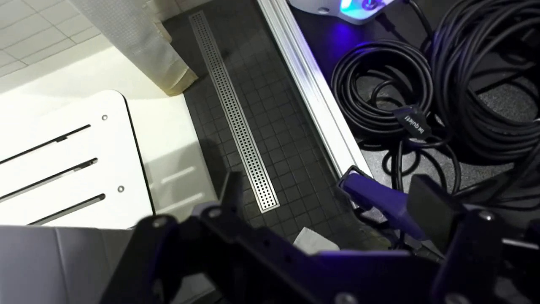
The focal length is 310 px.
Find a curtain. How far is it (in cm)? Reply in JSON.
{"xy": [135, 37], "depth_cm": 91.3}
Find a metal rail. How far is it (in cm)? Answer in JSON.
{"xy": [310, 80], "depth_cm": 32.7}
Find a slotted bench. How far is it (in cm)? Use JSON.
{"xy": [114, 152], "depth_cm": 70.6}
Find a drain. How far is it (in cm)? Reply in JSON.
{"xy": [236, 114], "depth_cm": 120.6}
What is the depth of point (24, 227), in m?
0.294
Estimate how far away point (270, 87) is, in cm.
121.8
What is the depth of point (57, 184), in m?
0.699
